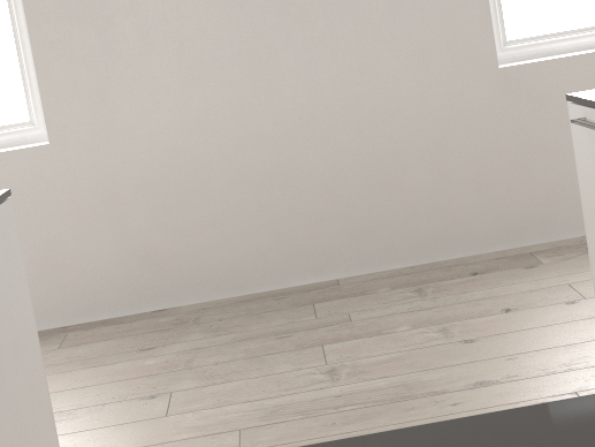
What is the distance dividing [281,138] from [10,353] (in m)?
2.34

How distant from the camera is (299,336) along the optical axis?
3948 mm

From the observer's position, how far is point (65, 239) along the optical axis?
182 inches

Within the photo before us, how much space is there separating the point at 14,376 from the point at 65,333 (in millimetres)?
2173

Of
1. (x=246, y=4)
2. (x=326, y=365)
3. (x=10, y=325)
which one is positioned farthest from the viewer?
(x=246, y=4)

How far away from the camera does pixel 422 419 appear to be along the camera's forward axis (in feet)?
9.87

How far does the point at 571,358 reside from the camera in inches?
129

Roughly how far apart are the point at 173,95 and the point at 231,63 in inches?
11.7

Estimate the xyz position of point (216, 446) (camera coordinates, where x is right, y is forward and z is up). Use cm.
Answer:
(-24, 307, -65)

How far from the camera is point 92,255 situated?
15.2 feet

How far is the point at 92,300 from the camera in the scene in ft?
15.3

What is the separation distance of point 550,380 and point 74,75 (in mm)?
2481

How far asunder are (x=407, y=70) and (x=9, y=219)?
2.42 meters

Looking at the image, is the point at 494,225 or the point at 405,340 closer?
the point at 405,340

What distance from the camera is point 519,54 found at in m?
4.73

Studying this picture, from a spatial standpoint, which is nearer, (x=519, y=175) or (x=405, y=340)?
(x=405, y=340)

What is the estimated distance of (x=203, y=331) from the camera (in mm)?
4233

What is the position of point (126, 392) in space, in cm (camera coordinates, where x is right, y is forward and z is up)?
(-60, 367, -59)

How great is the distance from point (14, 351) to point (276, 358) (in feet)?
4.73

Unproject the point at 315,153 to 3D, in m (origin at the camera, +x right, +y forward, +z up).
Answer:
(0.08, 4.59, 0.32)

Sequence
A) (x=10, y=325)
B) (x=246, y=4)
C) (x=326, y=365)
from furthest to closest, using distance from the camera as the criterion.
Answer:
(x=246, y=4) > (x=326, y=365) > (x=10, y=325)

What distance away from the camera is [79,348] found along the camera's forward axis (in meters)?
4.29

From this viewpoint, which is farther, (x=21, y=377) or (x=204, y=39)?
(x=204, y=39)
